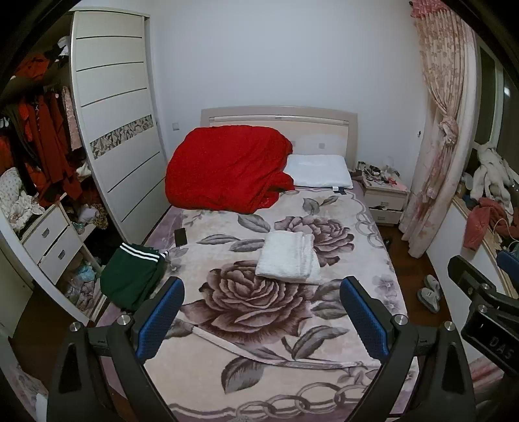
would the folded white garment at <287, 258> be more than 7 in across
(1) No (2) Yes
(2) Yes
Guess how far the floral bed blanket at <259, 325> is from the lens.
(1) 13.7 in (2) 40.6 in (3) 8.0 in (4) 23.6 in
(4) 23.6 in
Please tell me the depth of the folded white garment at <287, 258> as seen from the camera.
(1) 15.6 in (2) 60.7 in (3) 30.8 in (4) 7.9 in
(3) 30.8 in
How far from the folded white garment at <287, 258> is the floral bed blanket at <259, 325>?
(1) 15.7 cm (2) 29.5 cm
(2) 29.5 cm
